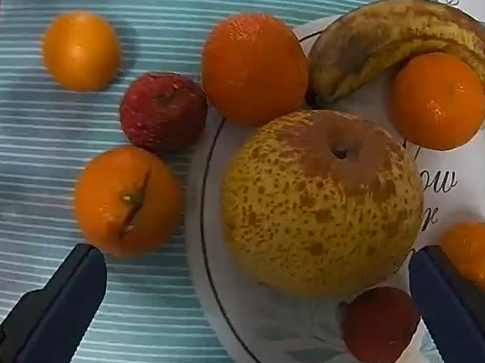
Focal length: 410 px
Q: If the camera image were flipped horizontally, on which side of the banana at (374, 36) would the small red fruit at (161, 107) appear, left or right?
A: right
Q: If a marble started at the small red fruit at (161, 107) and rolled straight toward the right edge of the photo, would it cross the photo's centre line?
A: yes
